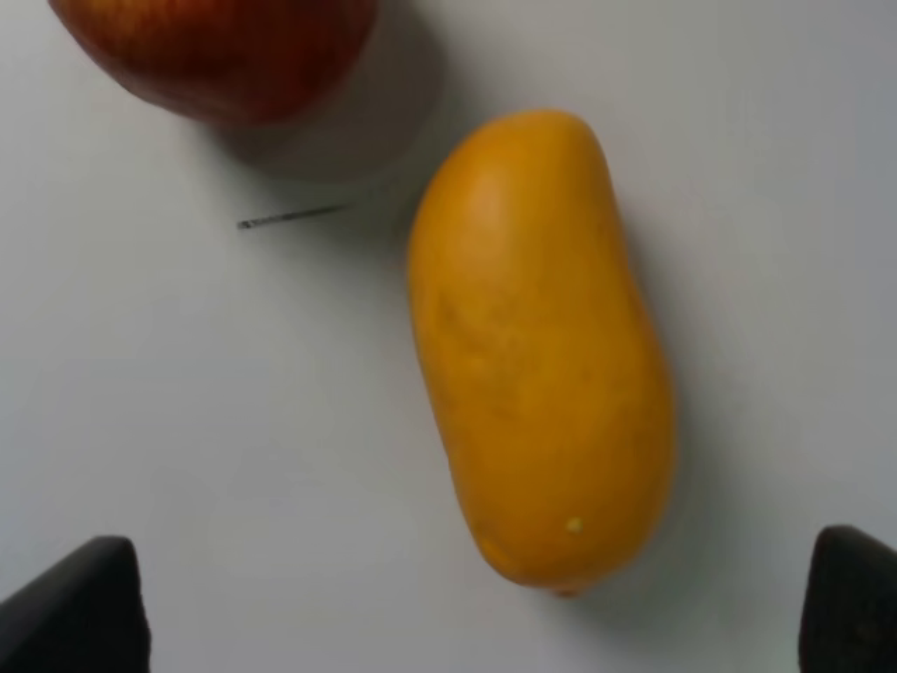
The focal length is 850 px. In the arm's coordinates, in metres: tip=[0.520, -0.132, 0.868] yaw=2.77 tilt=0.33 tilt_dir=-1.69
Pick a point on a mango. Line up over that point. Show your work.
Mango: pixel (540, 352)
Where the gripper would land: (479, 432)
Offset right in the picture ≈ 0.015 m
Offset up in the picture ≈ 0.020 m
Picture right, in the arm's axes = (cos(yaw), sin(yaw)) = (cos(2.77), sin(2.77)) = (-0.932, 0.363)
Picture up, in the arm's axes = (-sin(yaw), cos(yaw)) = (-0.363, -0.932)
Move = offset right × picture right + offset up × picture up = 0.015 × (-0.932, 0.363) + 0.020 × (-0.363, -0.932) = (-0.021, -0.013) m
Target = tip + move = (0.520, -0.132) + (-0.021, -0.013) = (0.499, -0.145) m
Distance to move = √((-0.021)² + (-0.013)²) = 0.025 m
Lined up already (within 0.02 m)? 0.025 ≥ 0.02, so no
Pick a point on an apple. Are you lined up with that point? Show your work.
Apple: pixel (217, 53)
Where the gripper would land: (479, 432)
Offset right in the picture ≈ -0.059 m
Offset up in the picture ≈ 0.086 m
Picture right, in the arm's axes = (cos(yaw), sin(yaw)) = (cos(2.77), sin(2.77)) = (-0.932, 0.363)
Picture up, in the arm's axes = (-sin(yaw), cos(yaw)) = (-0.363, -0.932)
Move = offset right × picture right + offset up × picture up = -0.059 × (-0.932, 0.363) + 0.086 × (-0.363, -0.932) = (0.024, -0.102) m
Target = tip + move = (0.520, -0.132) + (0.024, -0.102) = (0.544, -0.234) m
Distance to move = √(0.024² + (-0.102)²) = 0.105 m
Lined up (within 0.02 m)? 0.105 ≥ 0.02, so no
